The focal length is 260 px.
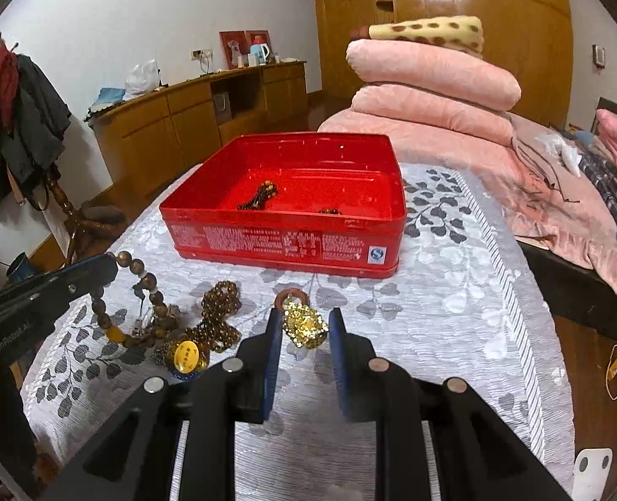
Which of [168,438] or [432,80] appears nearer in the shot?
[168,438]

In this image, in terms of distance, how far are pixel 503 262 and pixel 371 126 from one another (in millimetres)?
694

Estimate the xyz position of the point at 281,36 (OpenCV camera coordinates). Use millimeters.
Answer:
(-323, -2624, 2379)

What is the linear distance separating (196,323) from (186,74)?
2327mm

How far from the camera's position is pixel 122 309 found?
0.733ft

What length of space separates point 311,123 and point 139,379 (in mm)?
2555

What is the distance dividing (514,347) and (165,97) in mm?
1837

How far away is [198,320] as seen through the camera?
0.703ft

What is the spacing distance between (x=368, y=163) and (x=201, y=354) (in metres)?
0.351

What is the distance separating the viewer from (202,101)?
1485 millimetres

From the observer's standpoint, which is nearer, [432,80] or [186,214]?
[186,214]

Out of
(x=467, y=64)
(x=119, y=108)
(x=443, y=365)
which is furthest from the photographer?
(x=119, y=108)

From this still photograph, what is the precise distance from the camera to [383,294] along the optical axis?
0.224 m

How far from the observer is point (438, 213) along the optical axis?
0.309 m

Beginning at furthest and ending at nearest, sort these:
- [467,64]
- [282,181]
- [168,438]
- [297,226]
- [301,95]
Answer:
[301,95]
[467,64]
[282,181]
[297,226]
[168,438]

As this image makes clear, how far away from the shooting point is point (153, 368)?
0.577ft

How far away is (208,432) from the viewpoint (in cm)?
4.7

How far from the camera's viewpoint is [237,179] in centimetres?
40.4

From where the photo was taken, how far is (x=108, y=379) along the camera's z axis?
0.529ft

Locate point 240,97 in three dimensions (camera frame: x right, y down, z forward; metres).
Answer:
(-0.597, -1.359, 1.970)

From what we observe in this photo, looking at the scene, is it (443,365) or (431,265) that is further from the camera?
(431,265)

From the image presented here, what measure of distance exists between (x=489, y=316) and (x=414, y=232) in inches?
5.16

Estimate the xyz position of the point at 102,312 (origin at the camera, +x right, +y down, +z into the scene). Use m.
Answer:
(-0.137, 0.041, 0.130)
